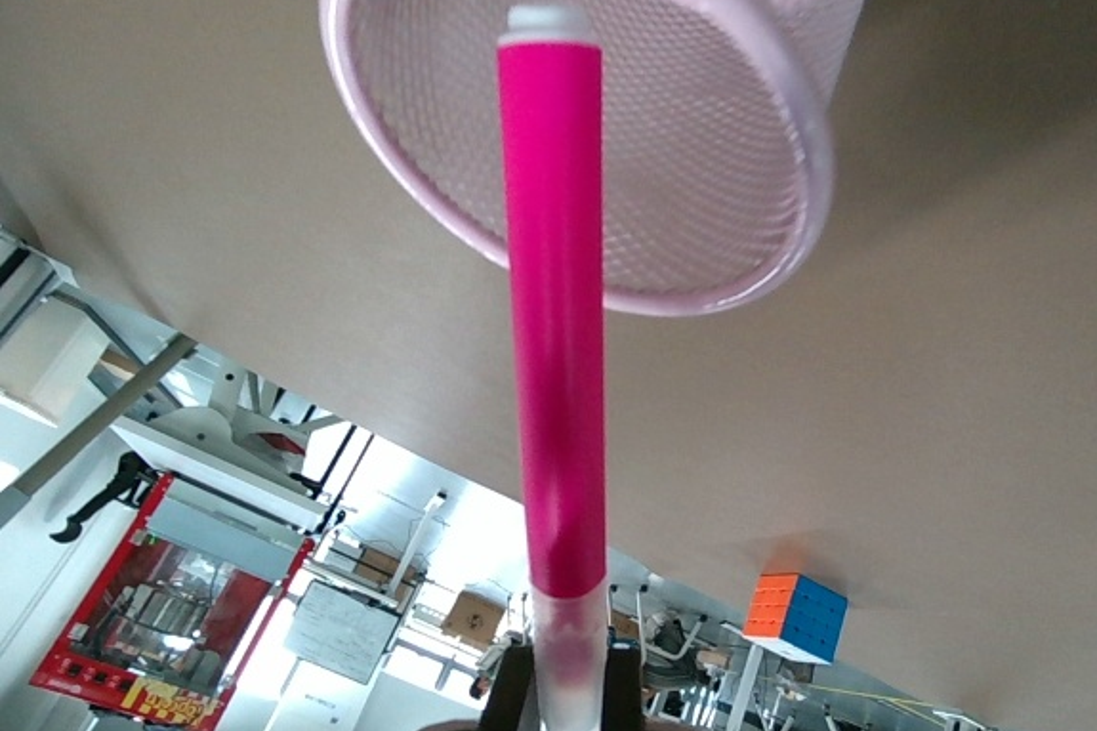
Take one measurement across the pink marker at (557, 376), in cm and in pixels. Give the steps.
Physical size ≈ 1.3 cm
Edges: (515, 377), (603, 376)
Size in pixels = sqrt((603 - 515)^2 + (377 - 376)^2) = 88 px
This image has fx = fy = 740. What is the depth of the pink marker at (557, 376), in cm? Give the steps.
Depth = focal length * physical size / size in pixels = 740 * 1.3 / 88 = 10.9 cm
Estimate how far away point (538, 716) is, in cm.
15.5
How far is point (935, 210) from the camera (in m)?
0.228
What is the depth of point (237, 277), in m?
0.495
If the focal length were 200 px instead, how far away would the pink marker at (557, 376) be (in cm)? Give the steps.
Depth = focal length * physical size / size in pixels = 200 * 1.3 / 88 = 3.0 cm
